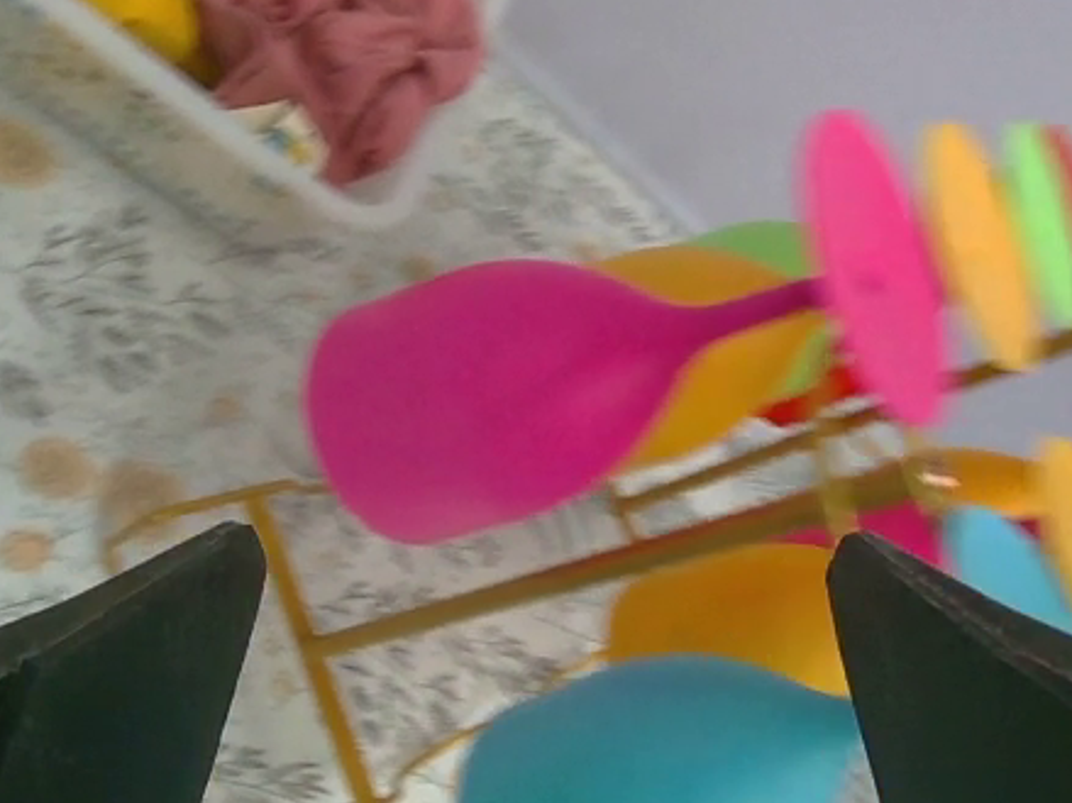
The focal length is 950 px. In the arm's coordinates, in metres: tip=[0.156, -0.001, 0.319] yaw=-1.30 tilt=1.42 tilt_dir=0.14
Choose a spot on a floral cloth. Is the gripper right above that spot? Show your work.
Floral cloth: pixel (23, 357)
Where the gripper would land: (10, 780)
Error right in the image: about -0.038 m
Error up in the image: about 0.176 m
Image right, in the arm's axes = (cos(yaw), sin(yaw)) = (cos(-1.30), sin(-1.30)) = (0.267, -0.964)
Image up, in the arm's axes = (-sin(yaw), cos(yaw)) = (0.964, 0.267)
Move = error right * image right + error up * image up = -0.038 * (0.267, -0.964) + 0.176 * (0.964, 0.267) = (0.160, 0.084) m
New position = tip + move = (0.156, -0.001) + (0.160, 0.084) = (0.316, 0.083) m
Length of the move = sqrt(0.160^2 + 0.084^2) = 0.181 m
Lined up (within 0.02 m)? 0.181 >= 0.02, so no
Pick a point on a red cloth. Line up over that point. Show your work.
Red cloth: pixel (365, 37)
Where the gripper would land: (10, 780)
Error right in the image: about 0.053 m
Error up in the image: about 0.357 m
Image right, in the arm's axes = (cos(yaw), sin(yaw)) = (cos(-1.30), sin(-1.30)) = (0.267, -0.964)
Image up, in the arm's axes = (-sin(yaw), cos(yaw)) = (0.964, 0.267)
Move = error right * image right + error up * image up = 0.053 * (0.267, -0.964) + 0.357 * (0.964, 0.267) = (0.358, 0.044) m
New position = tip + move = (0.156, -0.001) + (0.358, 0.044) = (0.514, 0.043) m
Length of the move = sqrt(0.358^2 + 0.044^2) = 0.361 m
Lined up already (within 0.02 m)? 0.361 >= 0.02, so no
